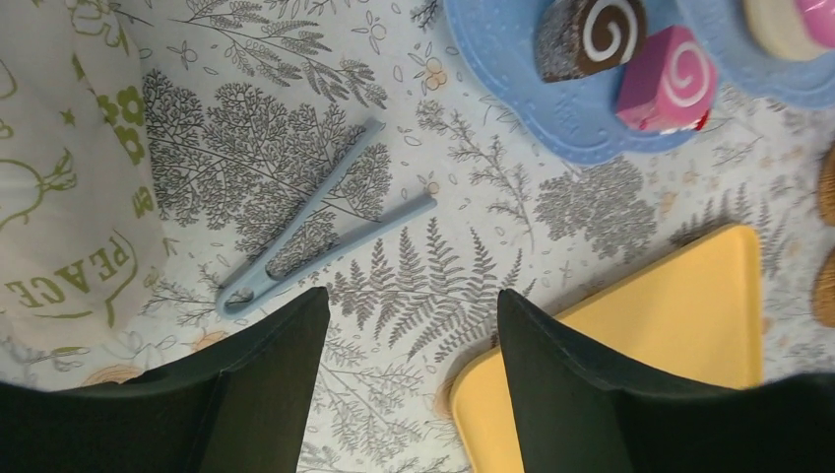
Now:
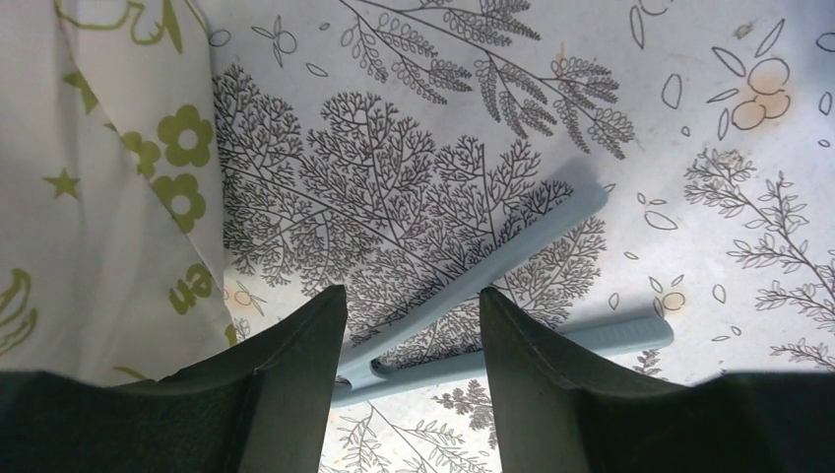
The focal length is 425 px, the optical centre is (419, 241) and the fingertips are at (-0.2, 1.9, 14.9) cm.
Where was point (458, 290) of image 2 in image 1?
[315, 202]
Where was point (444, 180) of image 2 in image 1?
[295, 131]
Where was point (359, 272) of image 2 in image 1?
[249, 202]
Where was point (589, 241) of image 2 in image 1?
[381, 158]
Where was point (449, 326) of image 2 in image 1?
[314, 232]
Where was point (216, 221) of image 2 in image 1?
[149, 165]
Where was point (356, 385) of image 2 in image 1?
[257, 292]
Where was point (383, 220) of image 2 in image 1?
[261, 161]
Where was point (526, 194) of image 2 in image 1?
[342, 134]
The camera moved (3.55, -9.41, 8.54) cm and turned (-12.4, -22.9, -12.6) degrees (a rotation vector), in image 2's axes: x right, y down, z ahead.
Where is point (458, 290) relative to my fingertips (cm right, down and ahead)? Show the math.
Match in image 1: (315, 202)
Lens distortion: small
Without the rotation = (315, 202) rotated by (12.4, 22.9, 12.6) degrees = (508, 103)
Shift in y = 103 - 290 = -187 px
Pixels from centre = 103 - 241 = -138 px
Depth = (focal length × move down - pixels from centre × move ahead) / shift = (425 × (-9.41) - (-138) × 8.54) / (-187) = (-3999.25 - (-1178.52)) / (-187) = -2820.73 / (-187) = 15.1 cm
Right of the camera = (x - centre x) × depth / focal length = (458 - 419) × 15.1 / 425 = 1.4 cm
Down from the camera = (y - centre y) × depth / focal length = (290 - 241) × 15.1 / 425 = 1.7 cm
Offset = (right, down, depth) - fingertips = (1.4, 1.7, 15.1) - (-0.2, 1.9, 14.9) = (1.6, -0.2, 0.2) cm
Would closing now pinch that exact spot? yes
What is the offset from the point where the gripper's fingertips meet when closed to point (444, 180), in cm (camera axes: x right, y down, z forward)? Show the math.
Match in image 1: (295, 131)
Lens distortion: small
Without the rotation = (295, 131) rotated by (12.4, 22.9, 12.6) degrees = (504, 22)
Shift in y = 22 - 180 = -158 px
Pixels from centre = 22 - 241 = -219 px
Depth = (focal length × move down - pixels from centre × move ahead) / shift = (425 × (-9.41) - (-219) × 8.54) / (-158) = (-3999.25 - (-1870.26)) / (-158) = -2128.99 / (-158) = 13.5 cm
Right of the camera = (x - centre x) × depth / focal length = (444 - 419) × 13.5 / 425 = 0.8 cm
Down from the camera = (y - centre y) × depth / focal length = (180 - 241) × 13.5 / 425 = -1.9 cm
Offset = (right, down, depth) - fingertips = (0.8, -1.9, 13.5) - (-0.2, 1.9, 14.9) = (1.0, -3.8, -1.4) cm
Would closing now pinch that exact spot? no
